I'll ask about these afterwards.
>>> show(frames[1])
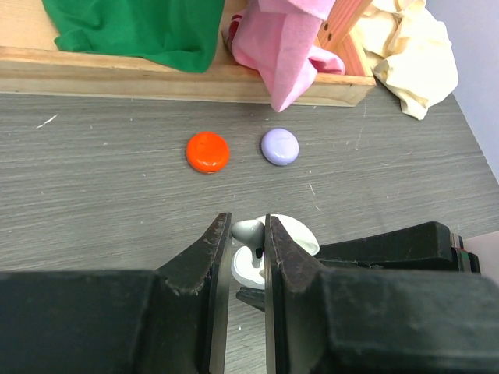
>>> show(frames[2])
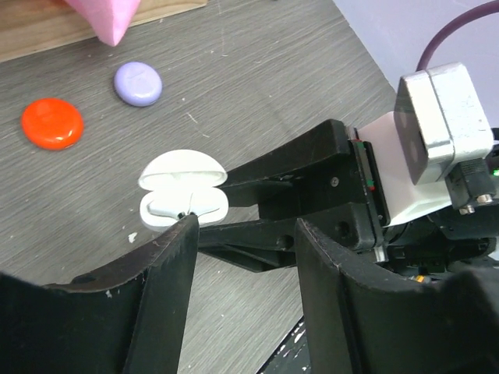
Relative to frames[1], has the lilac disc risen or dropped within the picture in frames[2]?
risen
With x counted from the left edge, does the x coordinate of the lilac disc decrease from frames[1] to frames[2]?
yes
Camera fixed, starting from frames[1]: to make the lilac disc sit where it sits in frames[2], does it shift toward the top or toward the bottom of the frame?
toward the top
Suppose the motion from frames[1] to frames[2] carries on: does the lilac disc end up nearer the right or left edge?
left
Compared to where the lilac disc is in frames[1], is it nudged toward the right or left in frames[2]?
left
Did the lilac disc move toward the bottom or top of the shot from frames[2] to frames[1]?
bottom
